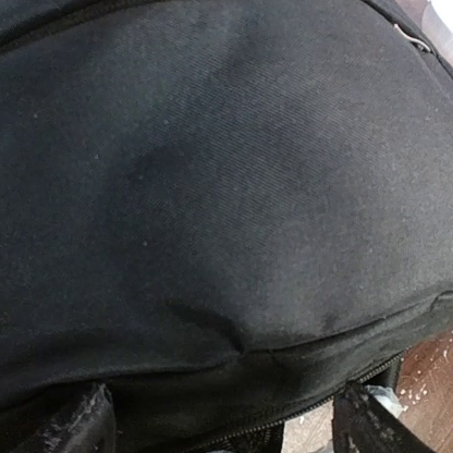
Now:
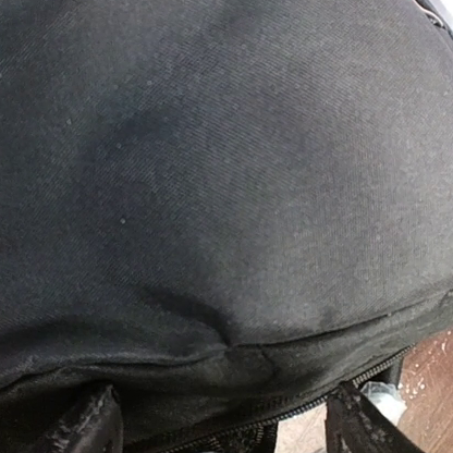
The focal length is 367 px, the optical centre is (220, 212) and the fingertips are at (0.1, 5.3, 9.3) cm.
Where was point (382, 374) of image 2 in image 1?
[381, 376]
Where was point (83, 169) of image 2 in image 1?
[109, 198]
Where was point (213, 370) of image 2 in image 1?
[228, 375]
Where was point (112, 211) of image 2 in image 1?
[135, 235]
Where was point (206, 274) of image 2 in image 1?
[220, 288]
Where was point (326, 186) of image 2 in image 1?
[322, 207]
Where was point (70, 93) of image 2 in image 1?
[96, 131]
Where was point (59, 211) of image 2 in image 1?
[88, 235]
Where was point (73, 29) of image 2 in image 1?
[98, 76]
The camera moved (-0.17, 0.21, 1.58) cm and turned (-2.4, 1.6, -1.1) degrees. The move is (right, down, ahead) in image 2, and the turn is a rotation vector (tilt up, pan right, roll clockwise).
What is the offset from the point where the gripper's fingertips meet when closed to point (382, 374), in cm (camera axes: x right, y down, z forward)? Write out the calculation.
Match in image 1: (381, 376)
Lens distortion: large, but it mostly cancels out here
With the camera's turn undone = (381, 376) rotated by (2.4, -1.6, 1.1) degrees = (363, 359)
Parallax in x = 363 - 382 = -19 px
Pixels from centre = 363 - 220 = 143 px
Depth = (focal length × move right - pixels from centre × move ahead) / parallax = (367 × (-0.17) - 143 × 1.58) / (-19) = (-62.39 - 225.94) / (-19) = -288.33 / (-19) = 15.2 cm
Right of the camera ≈ 7.8 cm
Down from the camera ≈ 7.7 cm
From the fingertips = (right, down, depth) - fingertips = (7.8, 7.7, 15.2) - (0.1, 5.3, 9.3) = (7.7, 2.4, 5.9) cm
Would closing now pinch that exact spot? no
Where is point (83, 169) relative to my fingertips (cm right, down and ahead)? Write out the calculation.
Match in image 1: (109, 198)
Lens distortion: too large to triangulate
Depth by eye ≈ 7.8 cm
Right of the camera ≈ -3.1 cm
Down from the camera ≈ -1.0 cm
From the fingertips = (right, down, depth) - fingertips = (-3.1, -1.0, 7.8) - (0.1, 5.3, 9.3) = (-3.2, -6.3, -1.5) cm
Would closing now pinch that exact spot? no
